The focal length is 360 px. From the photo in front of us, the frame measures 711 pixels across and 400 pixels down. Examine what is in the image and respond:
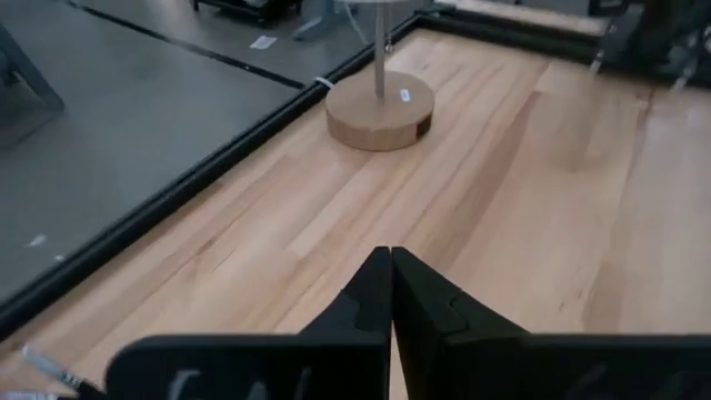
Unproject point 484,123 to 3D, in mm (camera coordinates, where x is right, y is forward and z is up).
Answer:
(163, 463, 103)

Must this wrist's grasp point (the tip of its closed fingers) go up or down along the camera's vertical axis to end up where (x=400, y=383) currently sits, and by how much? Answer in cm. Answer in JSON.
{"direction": "down", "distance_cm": 11.1}

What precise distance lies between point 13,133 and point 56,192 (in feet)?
2.338

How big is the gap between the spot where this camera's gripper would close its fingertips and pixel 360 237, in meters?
0.241

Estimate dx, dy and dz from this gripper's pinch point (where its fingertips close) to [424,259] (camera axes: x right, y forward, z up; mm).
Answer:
(50, 221, -32)

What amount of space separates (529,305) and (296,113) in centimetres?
36.1

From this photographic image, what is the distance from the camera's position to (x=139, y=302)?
12.22 inches

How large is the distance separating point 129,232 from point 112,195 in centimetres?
161.9

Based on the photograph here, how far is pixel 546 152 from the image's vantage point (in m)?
0.421

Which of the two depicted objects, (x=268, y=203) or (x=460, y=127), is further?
(x=460, y=127)

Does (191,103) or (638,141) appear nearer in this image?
(638,141)

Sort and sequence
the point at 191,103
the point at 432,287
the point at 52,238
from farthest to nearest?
1. the point at 191,103
2. the point at 52,238
3. the point at 432,287

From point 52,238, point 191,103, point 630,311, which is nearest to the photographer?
point 630,311

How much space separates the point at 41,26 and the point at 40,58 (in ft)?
2.259

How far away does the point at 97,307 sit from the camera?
1.012ft

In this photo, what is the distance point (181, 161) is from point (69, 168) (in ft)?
1.928

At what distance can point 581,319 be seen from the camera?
0.286 m

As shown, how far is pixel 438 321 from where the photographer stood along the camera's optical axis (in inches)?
2.52

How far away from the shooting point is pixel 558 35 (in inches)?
23.44

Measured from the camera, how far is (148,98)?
2246mm

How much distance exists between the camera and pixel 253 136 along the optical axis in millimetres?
445

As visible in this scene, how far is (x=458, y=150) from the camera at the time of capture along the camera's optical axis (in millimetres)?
432

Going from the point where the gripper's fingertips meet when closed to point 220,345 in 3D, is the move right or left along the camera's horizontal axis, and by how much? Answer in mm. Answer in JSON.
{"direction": "left", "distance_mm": 23}

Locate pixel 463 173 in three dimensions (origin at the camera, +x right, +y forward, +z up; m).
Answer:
(0.118, 0.403, 0.033)

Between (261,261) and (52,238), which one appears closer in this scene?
(261,261)

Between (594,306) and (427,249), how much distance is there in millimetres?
143

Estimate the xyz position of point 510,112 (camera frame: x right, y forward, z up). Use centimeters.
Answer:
(20.2, 47.8, 12.1)
